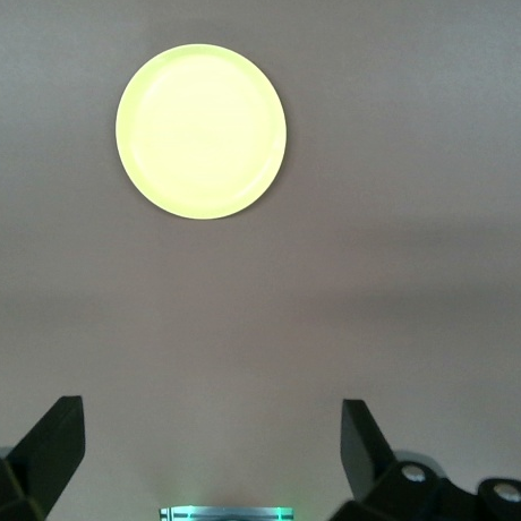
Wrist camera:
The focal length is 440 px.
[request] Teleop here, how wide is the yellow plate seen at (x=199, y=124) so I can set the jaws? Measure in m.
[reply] The yellow plate seen at (x=199, y=124): about 0.185 metres.
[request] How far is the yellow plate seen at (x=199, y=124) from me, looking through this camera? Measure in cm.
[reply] 48.7 centimetres from the camera.
